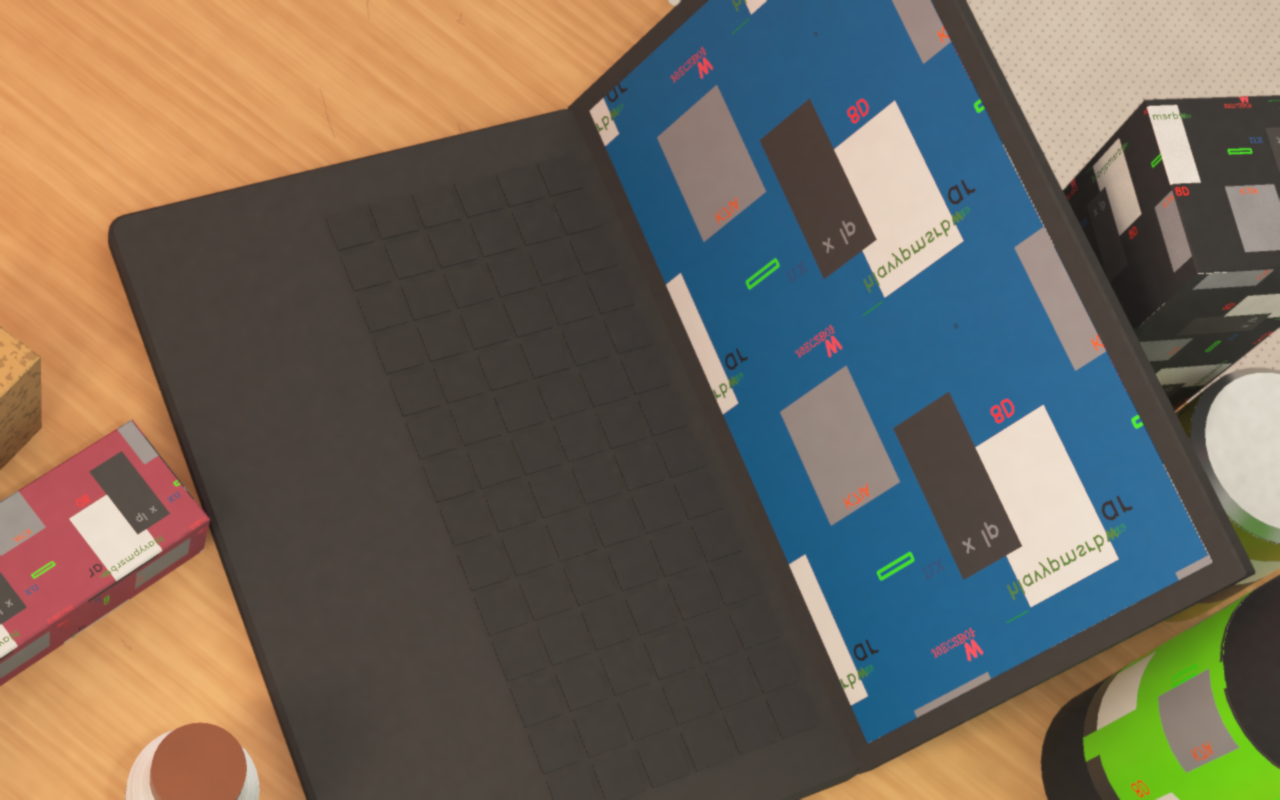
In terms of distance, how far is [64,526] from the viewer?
755 mm

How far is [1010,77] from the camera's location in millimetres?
2141

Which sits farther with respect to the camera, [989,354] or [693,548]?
[693,548]

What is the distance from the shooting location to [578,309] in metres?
0.869

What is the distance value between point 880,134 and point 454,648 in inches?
9.97

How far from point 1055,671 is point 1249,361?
55.31 inches

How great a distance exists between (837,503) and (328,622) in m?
0.201

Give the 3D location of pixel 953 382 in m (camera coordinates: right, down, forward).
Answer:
(0.116, -0.006, 0.777)

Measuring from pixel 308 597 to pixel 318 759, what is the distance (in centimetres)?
6.2

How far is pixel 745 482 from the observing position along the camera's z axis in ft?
2.798

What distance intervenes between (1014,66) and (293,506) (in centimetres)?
148.7

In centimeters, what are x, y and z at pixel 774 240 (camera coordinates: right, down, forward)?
(5.3, -6.3, 83.2)

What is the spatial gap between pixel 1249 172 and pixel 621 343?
26.2 cm

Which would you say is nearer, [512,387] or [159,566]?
[159,566]

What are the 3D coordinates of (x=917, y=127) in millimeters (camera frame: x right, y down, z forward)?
(103, -101, 779)

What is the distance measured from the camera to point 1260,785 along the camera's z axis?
73.0cm

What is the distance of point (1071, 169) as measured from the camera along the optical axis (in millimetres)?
2115

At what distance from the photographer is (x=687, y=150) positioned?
0.861 m

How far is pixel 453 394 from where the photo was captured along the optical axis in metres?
0.840

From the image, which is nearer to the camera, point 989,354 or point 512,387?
point 989,354

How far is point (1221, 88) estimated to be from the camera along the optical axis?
7.235 ft
